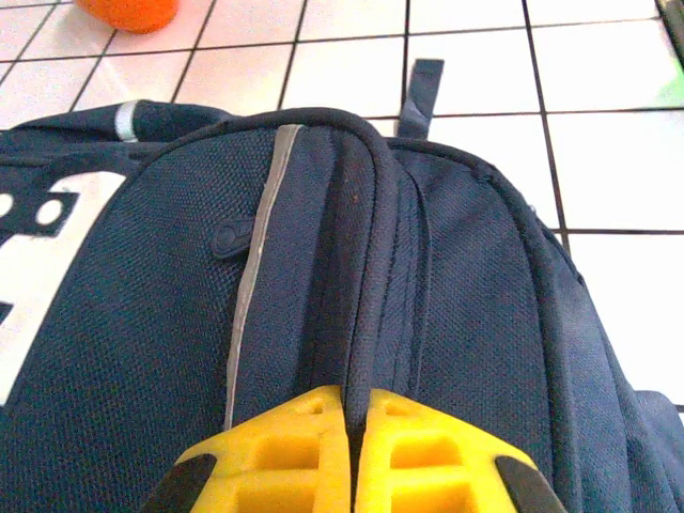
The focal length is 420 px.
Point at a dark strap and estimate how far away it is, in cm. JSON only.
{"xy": [417, 111], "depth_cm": 31.7}
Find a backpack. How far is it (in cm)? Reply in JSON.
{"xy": [207, 264], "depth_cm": 14.5}
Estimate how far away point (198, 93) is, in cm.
36.8
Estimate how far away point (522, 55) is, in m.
0.333
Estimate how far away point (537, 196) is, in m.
0.269
